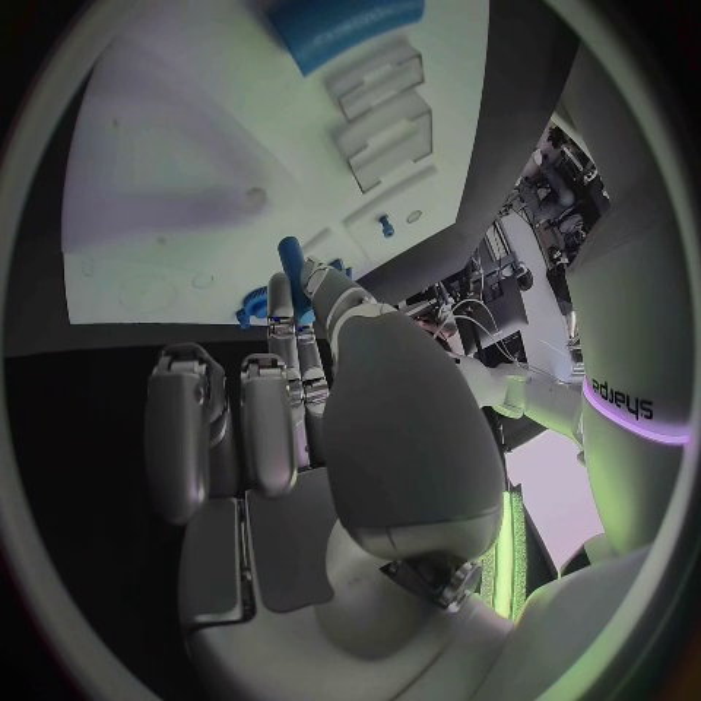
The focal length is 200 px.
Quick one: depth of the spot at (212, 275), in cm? 17.5 cm
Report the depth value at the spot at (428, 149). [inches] 4.5 in
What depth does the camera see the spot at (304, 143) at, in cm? 10.3 cm
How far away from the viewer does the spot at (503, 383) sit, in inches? 15.9 in
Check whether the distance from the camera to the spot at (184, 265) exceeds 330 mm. nope
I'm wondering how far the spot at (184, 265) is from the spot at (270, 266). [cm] 9.7 cm
